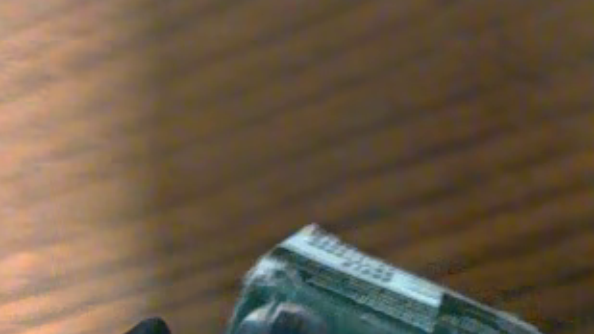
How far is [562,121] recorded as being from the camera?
91mm

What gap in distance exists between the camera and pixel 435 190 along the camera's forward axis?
0.099 m

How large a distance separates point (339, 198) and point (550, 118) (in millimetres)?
37

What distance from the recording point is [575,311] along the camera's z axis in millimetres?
94

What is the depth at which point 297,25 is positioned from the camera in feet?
0.337

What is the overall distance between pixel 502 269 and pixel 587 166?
0.070ft

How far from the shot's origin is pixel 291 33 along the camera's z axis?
0.103 metres

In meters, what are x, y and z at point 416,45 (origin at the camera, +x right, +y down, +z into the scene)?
(0.019, -0.019, 0.097)

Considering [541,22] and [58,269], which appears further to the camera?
[58,269]

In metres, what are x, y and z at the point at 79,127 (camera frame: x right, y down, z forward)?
(-0.037, -0.007, 0.117)

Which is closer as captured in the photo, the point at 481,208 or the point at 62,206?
the point at 481,208

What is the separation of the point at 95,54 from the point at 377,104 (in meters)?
0.050

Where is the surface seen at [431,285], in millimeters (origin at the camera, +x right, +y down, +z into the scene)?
(20, 18, 93)

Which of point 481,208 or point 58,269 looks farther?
point 58,269

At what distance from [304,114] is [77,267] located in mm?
50

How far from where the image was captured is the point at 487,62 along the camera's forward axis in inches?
3.69

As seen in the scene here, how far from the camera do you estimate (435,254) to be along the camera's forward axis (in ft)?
0.328

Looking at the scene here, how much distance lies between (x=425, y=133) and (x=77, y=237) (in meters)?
0.065

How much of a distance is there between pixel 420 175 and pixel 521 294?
0.083 feet

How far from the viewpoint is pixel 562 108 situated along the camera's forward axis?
9.1cm

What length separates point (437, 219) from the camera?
0.099 meters
